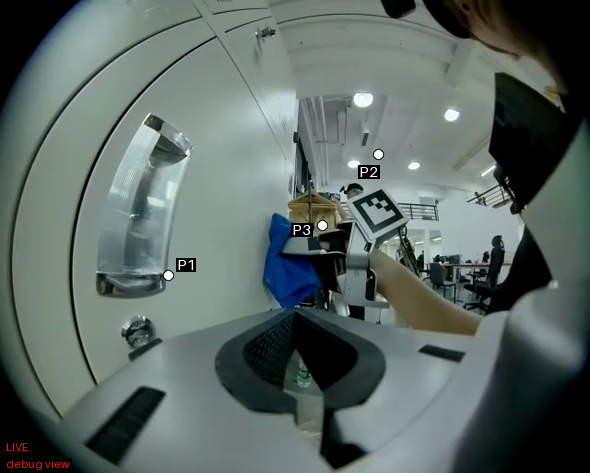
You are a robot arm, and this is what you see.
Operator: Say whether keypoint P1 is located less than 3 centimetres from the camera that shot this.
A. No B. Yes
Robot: A
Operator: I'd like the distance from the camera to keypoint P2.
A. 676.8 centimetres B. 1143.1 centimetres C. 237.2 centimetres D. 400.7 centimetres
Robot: D
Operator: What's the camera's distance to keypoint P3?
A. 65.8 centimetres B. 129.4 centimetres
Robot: B
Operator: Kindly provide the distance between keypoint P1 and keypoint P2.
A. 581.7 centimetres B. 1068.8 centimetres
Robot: A
